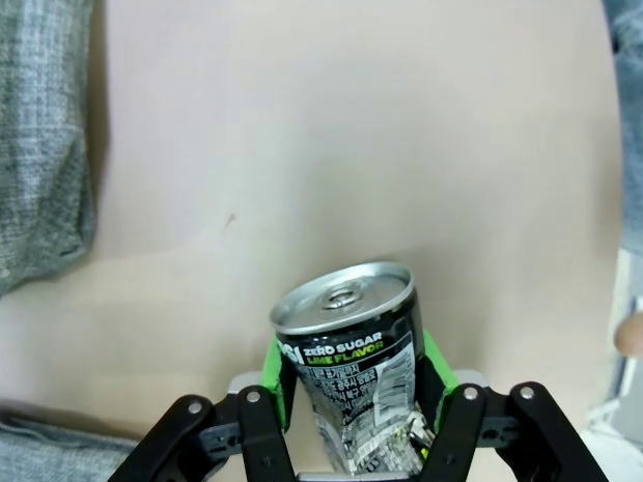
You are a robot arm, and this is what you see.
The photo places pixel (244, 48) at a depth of 138 millimeters.
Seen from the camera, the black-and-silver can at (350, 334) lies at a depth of 102 millimeters.
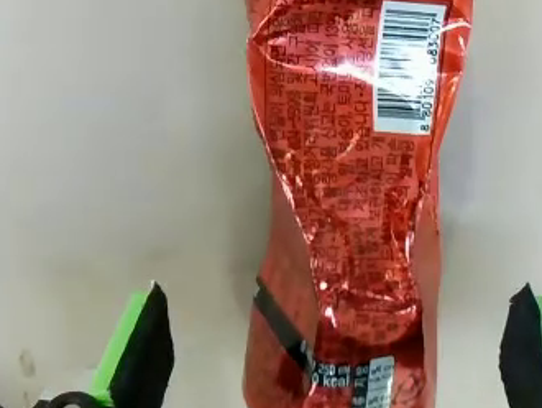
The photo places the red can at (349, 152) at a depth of 125 millimeters.
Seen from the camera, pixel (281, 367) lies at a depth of 138 millimeters.
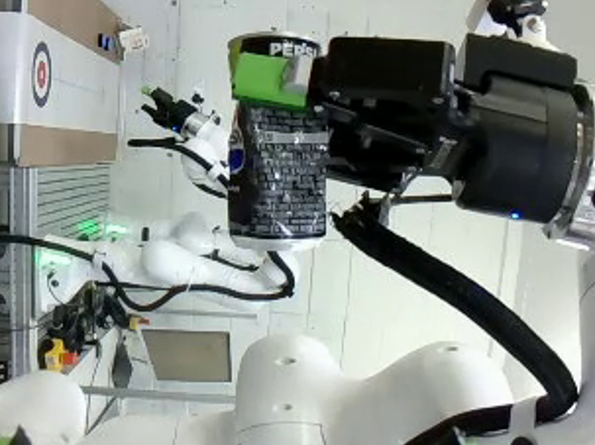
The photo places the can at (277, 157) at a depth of 347 millimeters.
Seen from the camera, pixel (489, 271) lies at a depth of 3482 millimeters.
